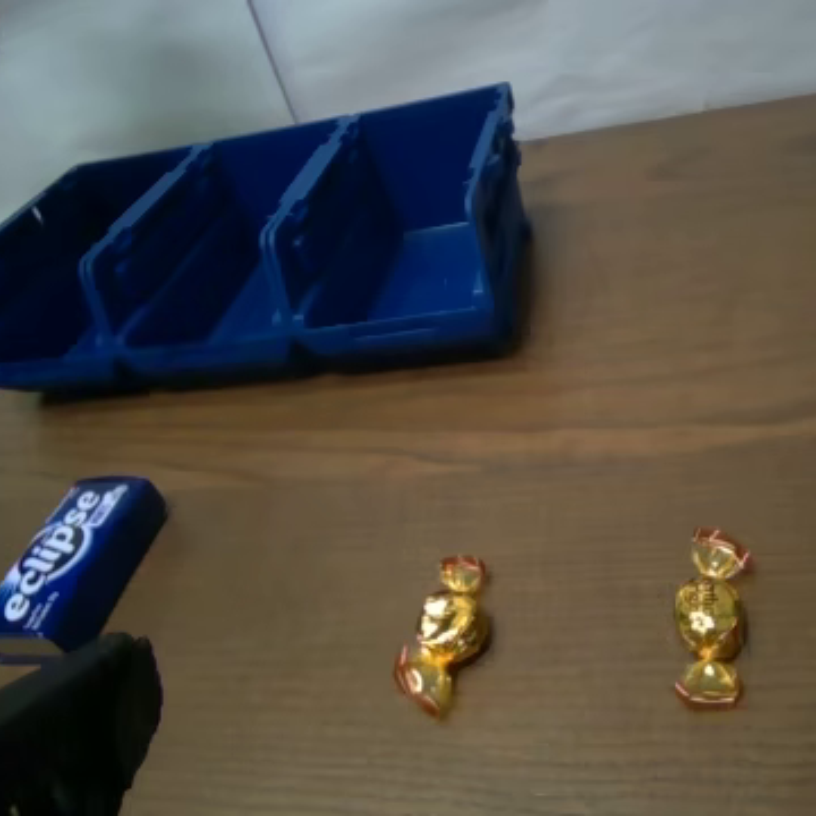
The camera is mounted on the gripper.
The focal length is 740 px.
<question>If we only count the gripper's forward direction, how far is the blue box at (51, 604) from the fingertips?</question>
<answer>around 131 millimeters</answer>
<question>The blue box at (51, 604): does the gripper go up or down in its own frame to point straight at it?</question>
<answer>down</answer>
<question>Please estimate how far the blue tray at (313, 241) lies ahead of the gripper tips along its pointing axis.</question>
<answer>around 292 millimeters</answer>
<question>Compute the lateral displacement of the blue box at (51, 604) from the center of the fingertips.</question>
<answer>172 millimeters to the left</answer>
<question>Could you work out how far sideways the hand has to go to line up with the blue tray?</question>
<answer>103 millimeters to the left</answer>
